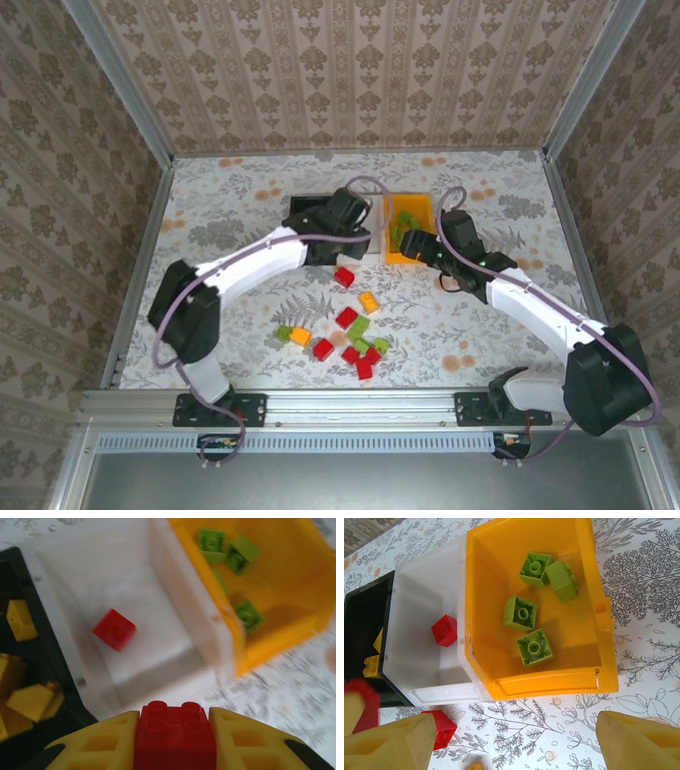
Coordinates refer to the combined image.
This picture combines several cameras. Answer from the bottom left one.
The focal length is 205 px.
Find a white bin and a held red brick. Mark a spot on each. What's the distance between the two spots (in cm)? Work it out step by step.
White bin: at (153, 644), depth: about 23.1 cm
Held red brick: at (174, 744), depth: about 6.7 cm
Offset across the image: about 3.8 cm
Depth offset = 23.1 - 6.7 = 16.4 cm
Straight-line distance = sqrt(offset across the image^2 + depth offset^2) = sqrt(3.8^2 + 16.4^2) = 16.8 cm
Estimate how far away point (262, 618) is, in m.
0.217
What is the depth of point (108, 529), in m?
0.178
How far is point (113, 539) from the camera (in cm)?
19.0
